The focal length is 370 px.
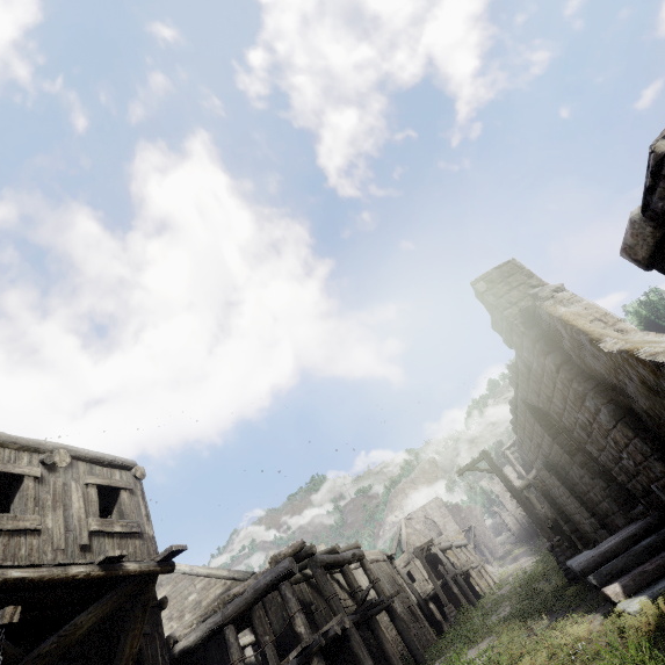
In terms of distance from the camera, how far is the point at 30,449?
28.1 feet

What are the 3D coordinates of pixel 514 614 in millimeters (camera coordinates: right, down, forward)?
(5868, 9051, 11741)

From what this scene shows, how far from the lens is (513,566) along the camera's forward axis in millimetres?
41572

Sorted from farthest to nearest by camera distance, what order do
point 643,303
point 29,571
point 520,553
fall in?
point 520,553 → point 643,303 → point 29,571

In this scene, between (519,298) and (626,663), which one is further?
(519,298)

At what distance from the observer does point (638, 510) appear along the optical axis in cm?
989

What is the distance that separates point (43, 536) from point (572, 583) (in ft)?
47.5

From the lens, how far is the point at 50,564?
722cm

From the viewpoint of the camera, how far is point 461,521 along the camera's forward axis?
2716 inches

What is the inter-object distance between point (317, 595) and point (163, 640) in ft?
25.1

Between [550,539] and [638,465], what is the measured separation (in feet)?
21.9

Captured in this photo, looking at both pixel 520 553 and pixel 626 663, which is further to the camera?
pixel 520 553

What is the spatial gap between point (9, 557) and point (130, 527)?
2654mm

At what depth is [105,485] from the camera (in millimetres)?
9518

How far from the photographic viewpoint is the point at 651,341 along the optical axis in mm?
5858

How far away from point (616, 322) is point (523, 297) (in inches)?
90.8

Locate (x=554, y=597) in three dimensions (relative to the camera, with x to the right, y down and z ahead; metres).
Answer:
(7.25, 8.63, 11.91)

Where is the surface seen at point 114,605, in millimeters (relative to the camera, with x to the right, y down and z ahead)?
(-4747, 5958, 8188)

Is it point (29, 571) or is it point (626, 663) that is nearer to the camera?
point (626, 663)

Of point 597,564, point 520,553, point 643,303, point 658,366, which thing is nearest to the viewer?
point 658,366

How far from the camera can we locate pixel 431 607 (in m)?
27.0

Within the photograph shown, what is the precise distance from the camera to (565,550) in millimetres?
11998

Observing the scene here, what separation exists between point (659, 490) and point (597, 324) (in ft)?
11.7
